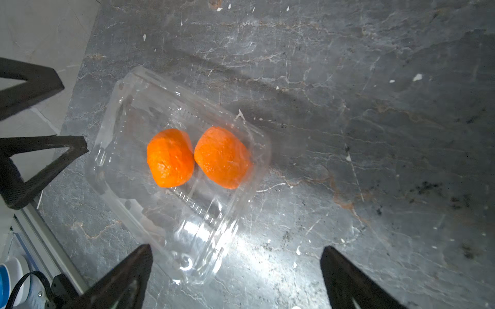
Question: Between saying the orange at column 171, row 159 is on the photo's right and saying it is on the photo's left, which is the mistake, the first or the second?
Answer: The first.

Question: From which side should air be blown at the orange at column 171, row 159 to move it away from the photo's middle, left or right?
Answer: Right.

